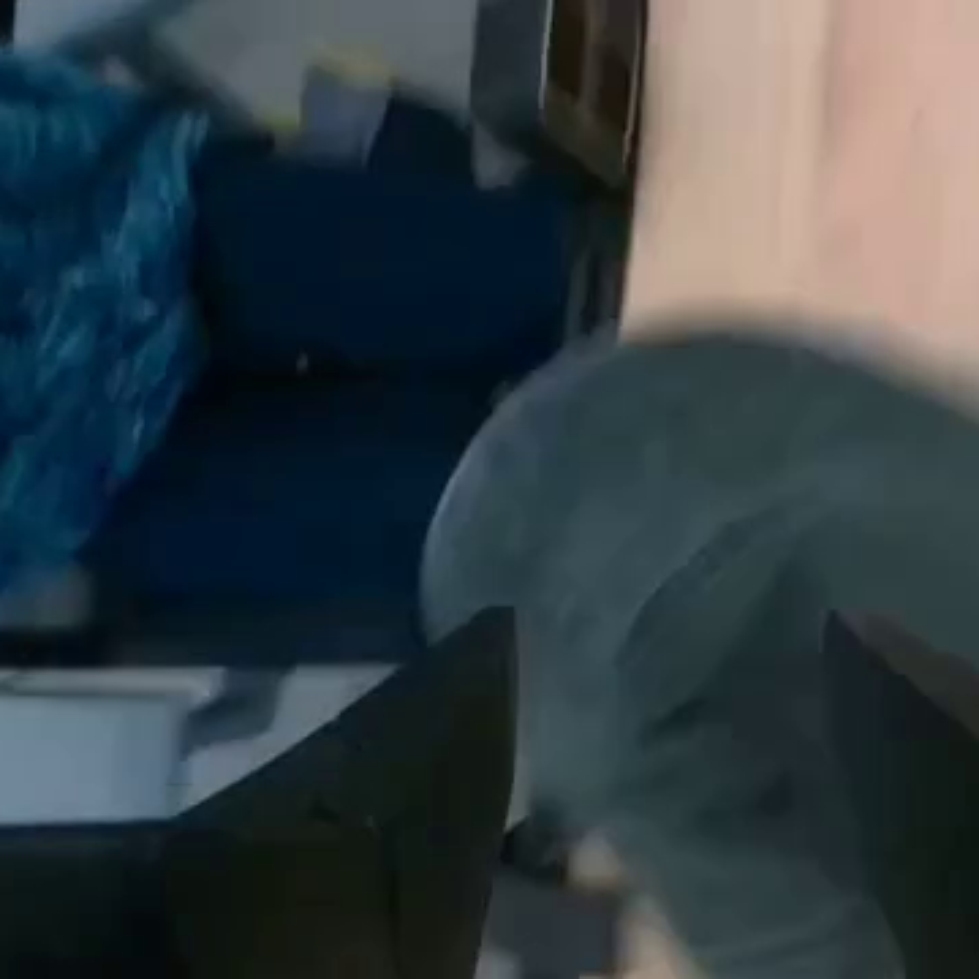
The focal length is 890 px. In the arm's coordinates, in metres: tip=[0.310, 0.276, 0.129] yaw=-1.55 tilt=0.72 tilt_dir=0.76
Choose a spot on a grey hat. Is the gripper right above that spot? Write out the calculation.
Grey hat: at (819, 518)
Where the gripper would land: (906, 635)
Offset right in the picture ≈ -0.008 m
Offset up in the picture ≈ 0.026 m
Picture right, in the arm's axes = (cos(yaw), sin(yaw)) = (cos(-1.55), sin(-1.55)) = (0.021, -1.000)
Picture up, in the arm's axes = (-sin(yaw), cos(yaw)) = (1.000, 0.021)
Move = offset right × picture right + offset up × picture up = -0.008 × (0.021, -1.000) + 0.026 × (1.000, 0.021) = (0.026, 0.009) m
New position = tip + move = (0.310, 0.276) + (0.026, 0.009) = (0.336, 0.285) m
Distance to move = √(0.026² + 0.009²) = 0.028 m
Lined up (within 0.02 m)? 0.028 ≥ 0.02, so no
